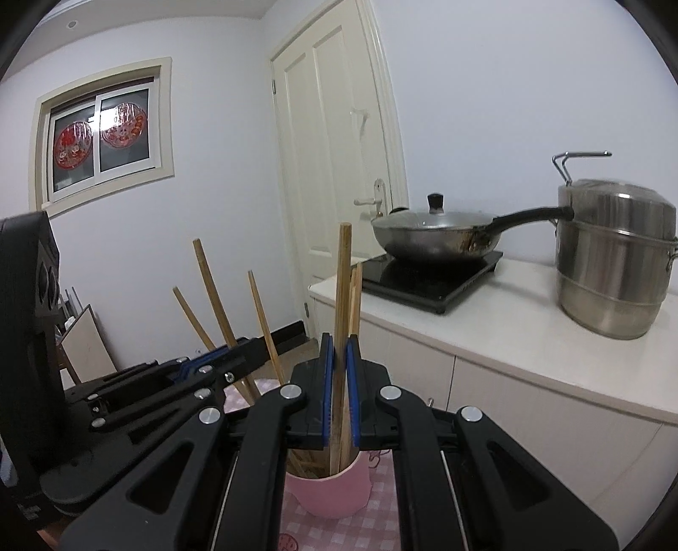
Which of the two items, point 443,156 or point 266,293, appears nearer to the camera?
point 443,156

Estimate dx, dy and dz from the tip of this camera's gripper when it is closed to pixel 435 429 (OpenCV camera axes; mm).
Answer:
(26, 6, -68)

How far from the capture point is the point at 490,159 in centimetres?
62.0

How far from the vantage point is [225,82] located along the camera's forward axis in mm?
1235

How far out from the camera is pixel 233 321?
1.609 metres

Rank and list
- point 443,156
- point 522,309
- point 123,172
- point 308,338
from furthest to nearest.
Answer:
point 308,338 → point 123,172 → point 443,156 → point 522,309

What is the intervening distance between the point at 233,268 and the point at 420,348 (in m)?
1.406

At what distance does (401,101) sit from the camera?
2.539ft

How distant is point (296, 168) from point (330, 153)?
1.089 feet

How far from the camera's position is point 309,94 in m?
1.132

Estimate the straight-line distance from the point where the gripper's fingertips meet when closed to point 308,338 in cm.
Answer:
181.4

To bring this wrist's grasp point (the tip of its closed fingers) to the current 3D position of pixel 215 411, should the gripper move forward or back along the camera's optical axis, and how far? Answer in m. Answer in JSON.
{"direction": "back", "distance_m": 0.063}

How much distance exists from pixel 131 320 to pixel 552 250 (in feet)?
6.470

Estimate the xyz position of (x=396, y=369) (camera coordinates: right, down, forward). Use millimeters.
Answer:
(110, 174, 459)

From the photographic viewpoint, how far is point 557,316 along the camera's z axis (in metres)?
0.339

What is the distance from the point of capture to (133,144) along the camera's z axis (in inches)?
42.04

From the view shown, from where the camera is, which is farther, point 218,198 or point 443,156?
point 218,198

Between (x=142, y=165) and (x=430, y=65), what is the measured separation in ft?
5.142

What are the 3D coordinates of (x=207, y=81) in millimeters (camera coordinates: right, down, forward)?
(-828, -1243, 1166)

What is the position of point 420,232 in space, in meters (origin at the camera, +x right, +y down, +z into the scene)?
(0.156, -0.082, 0.472)

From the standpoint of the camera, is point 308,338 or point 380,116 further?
point 308,338

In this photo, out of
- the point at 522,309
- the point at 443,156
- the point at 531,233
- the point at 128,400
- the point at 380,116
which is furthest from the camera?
the point at 380,116

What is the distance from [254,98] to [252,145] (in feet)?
1.135

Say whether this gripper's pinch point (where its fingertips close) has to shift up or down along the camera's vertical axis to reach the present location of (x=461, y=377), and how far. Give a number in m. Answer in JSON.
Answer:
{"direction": "down", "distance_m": 0.116}

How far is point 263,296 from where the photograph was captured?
1.712 metres

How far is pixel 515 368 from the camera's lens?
26.9 centimetres

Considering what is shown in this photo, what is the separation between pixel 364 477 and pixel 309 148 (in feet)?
4.601
